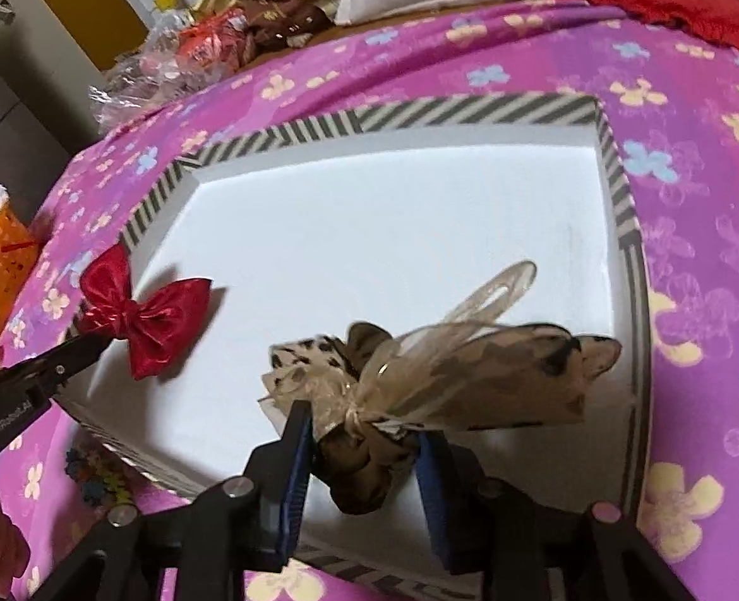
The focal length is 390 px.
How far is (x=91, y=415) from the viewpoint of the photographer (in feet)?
0.69

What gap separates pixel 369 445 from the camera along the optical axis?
110 mm

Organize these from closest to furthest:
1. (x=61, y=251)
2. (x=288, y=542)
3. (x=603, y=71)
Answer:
(x=288, y=542), (x=603, y=71), (x=61, y=251)

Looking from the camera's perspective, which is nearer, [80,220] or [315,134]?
[315,134]

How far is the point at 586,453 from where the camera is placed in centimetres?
11.2

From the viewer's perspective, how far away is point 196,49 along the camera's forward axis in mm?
639

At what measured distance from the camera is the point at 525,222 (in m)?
0.17

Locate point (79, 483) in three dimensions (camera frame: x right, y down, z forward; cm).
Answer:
(-19.0, 11.8, 17.9)

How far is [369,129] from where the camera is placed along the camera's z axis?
0.750 feet

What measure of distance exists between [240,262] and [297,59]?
36.3 cm

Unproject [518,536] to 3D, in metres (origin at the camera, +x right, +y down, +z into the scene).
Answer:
(0.029, 0.045, 0.060)

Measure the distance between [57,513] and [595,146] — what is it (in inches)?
16.82

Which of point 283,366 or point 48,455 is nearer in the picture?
point 283,366

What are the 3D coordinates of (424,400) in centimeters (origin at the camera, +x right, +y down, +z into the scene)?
(1.5, 2.6, 9.9)

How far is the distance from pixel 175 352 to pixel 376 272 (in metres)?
0.12

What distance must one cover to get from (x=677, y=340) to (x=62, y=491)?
1.236 ft

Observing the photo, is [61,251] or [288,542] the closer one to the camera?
[288,542]

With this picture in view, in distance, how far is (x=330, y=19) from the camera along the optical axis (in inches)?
23.94

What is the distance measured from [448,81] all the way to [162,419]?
0.32 meters

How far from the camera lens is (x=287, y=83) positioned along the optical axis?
1.278 ft

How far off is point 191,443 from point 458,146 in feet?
0.74

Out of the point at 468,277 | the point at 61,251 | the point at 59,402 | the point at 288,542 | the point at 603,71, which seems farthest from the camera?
the point at 61,251

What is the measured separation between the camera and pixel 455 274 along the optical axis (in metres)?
0.17
